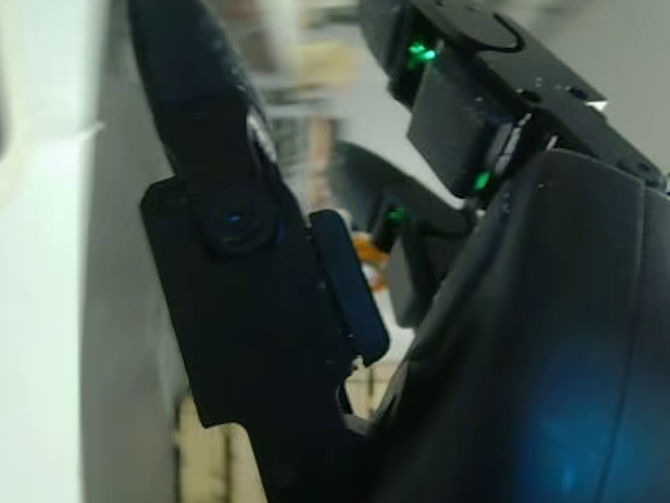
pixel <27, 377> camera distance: 0.487 meters
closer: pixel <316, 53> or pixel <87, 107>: pixel <87, 107>
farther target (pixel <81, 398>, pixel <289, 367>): pixel <81, 398>
